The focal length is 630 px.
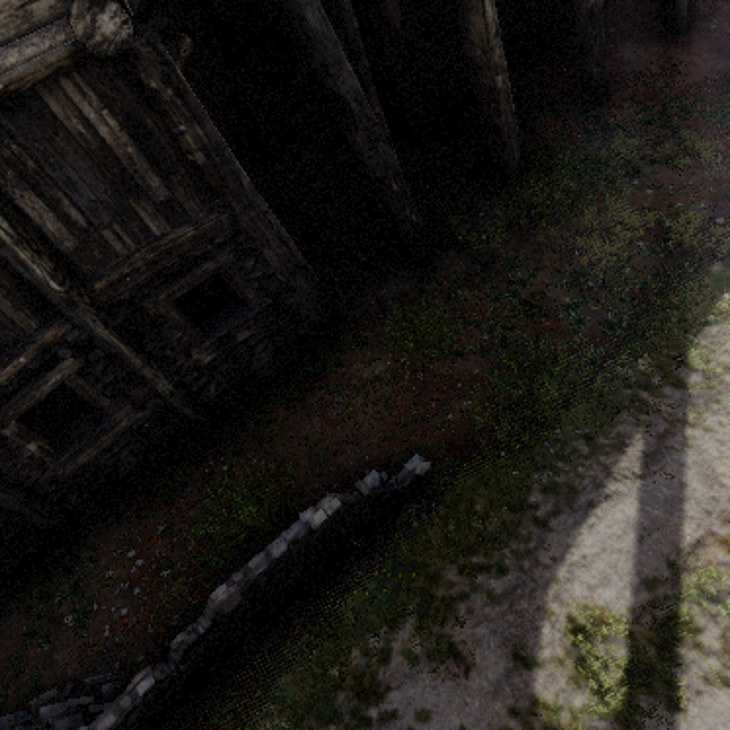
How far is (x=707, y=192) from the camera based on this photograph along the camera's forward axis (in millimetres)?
9831

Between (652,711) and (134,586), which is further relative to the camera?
(134,586)

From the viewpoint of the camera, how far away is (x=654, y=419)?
7556 mm

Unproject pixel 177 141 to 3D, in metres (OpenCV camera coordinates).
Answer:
(-2.22, -2.63, 7.28)

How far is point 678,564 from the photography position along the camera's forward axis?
649cm

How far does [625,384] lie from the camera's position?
798cm

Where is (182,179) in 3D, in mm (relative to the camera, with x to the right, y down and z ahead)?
(-2226, -2269, 7531)

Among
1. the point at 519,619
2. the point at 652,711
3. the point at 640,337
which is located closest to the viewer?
the point at 652,711

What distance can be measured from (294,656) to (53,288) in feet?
16.5

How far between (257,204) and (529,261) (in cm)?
443

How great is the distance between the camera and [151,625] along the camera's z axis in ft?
25.4

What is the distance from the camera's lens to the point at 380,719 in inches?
247

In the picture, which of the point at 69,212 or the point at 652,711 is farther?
the point at 69,212

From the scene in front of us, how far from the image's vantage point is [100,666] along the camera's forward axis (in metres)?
7.55

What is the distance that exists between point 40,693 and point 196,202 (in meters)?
6.34

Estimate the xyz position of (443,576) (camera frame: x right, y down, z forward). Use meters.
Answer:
(0.86, 2.36, 7.06)

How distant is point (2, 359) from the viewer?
289 inches

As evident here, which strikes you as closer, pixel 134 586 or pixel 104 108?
pixel 104 108

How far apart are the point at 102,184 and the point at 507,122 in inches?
264

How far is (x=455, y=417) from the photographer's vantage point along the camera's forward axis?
853 centimetres

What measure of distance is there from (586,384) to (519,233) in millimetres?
3581

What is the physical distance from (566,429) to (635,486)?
3.53ft

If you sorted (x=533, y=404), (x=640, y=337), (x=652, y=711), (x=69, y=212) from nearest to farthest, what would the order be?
(x=652, y=711), (x=69, y=212), (x=533, y=404), (x=640, y=337)
